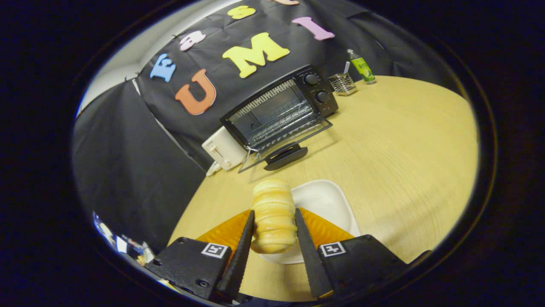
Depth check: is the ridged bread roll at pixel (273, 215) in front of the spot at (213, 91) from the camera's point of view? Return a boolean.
true
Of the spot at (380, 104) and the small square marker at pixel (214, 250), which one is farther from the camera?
the spot at (380, 104)
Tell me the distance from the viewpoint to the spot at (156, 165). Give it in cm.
63.5cm
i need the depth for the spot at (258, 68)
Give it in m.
0.591m
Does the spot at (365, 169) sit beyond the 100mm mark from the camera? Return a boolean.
true
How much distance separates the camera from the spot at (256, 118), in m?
0.558m
